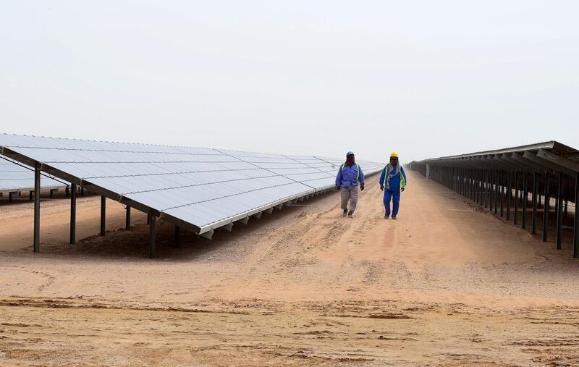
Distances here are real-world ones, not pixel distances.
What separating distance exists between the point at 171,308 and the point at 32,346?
175cm

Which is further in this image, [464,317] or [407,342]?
[464,317]

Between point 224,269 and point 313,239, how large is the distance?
3.76 metres

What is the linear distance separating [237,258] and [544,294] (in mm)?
5159

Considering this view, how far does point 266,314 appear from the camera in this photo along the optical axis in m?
6.50

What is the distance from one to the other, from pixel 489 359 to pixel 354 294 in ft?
9.34

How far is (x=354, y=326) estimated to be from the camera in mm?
5980

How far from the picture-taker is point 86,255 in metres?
11.1

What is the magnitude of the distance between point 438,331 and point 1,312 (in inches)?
177

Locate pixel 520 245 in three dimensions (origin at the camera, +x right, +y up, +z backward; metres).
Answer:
(4.81, -1.29, -12.65)

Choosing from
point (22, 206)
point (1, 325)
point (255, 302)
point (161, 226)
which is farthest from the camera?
point (22, 206)

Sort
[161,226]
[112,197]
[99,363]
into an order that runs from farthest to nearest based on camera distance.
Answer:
[161,226] > [112,197] > [99,363]

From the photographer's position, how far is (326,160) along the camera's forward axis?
5609 centimetres

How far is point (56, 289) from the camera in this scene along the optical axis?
25.3 feet

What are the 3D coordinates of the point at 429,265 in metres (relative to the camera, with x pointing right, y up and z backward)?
(2.34, -1.37, -10.17)

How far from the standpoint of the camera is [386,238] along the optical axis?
42.9 ft

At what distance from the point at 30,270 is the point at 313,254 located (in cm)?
478

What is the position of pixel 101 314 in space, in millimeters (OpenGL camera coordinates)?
(-1966, -1371, -6367)

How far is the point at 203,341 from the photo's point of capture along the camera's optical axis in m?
5.39

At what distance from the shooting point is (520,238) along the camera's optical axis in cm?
1386

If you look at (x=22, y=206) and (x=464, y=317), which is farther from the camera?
(x=22, y=206)

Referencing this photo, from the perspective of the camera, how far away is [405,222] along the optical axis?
16000mm
